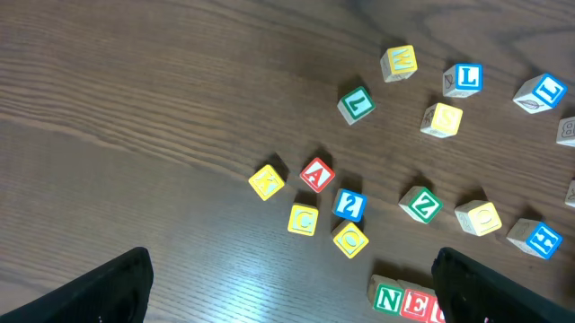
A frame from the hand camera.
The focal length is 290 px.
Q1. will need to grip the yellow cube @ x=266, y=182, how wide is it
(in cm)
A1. 3.1 centimeters

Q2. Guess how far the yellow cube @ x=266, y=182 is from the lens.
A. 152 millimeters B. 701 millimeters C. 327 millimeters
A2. C

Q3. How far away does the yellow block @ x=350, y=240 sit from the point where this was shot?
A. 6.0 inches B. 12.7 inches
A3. B

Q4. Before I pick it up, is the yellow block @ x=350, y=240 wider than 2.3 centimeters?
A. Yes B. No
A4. A

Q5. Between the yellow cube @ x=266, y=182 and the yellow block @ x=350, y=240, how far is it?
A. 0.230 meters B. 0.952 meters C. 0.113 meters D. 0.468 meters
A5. C

